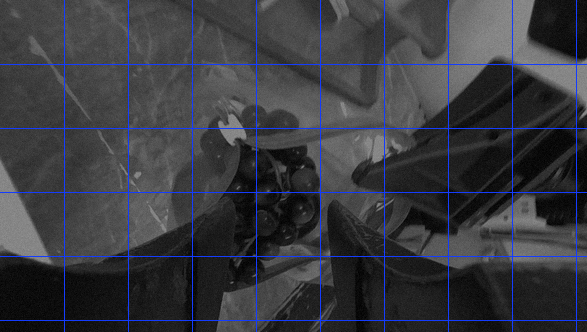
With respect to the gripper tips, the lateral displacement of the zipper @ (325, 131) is 2.4 cm to the right.
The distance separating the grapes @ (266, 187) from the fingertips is 3.4 cm.
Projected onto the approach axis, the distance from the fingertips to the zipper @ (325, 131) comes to 4.4 cm.
